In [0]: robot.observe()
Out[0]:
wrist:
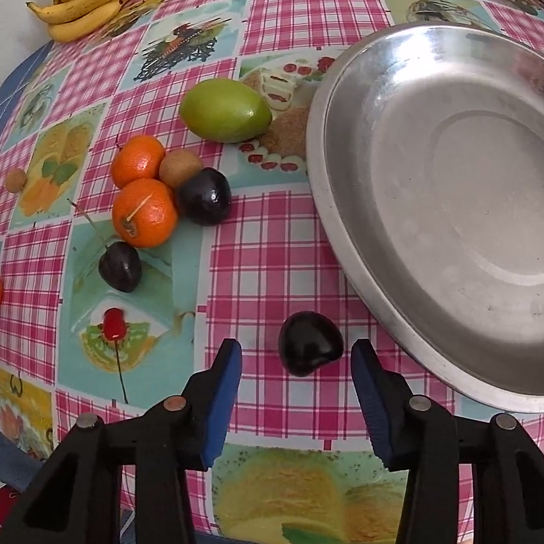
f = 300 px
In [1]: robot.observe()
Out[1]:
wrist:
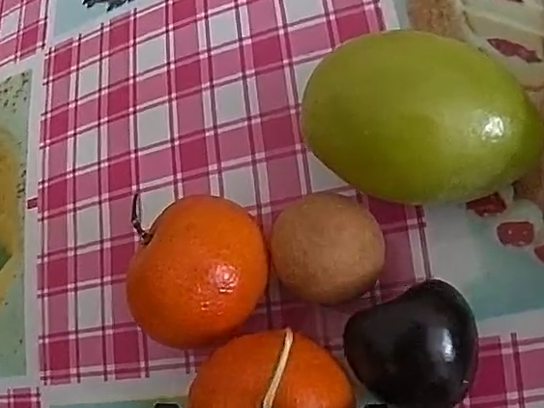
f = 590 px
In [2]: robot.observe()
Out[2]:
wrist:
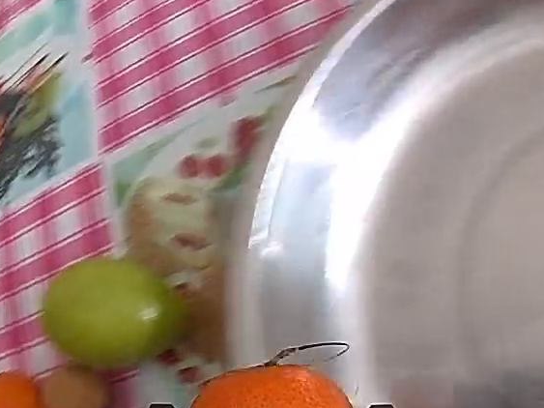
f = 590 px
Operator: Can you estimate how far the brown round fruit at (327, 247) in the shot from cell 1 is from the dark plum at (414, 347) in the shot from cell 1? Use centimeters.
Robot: 2.9 centimeters
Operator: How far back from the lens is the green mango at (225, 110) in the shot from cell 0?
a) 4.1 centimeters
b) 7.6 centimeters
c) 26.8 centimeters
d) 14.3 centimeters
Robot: d) 14.3 centimeters
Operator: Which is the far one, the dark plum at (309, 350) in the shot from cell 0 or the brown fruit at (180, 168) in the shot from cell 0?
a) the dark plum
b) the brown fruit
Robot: b) the brown fruit
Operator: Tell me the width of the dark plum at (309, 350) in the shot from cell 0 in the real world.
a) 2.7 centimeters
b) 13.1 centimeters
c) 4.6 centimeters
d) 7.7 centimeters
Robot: a) 2.7 centimeters
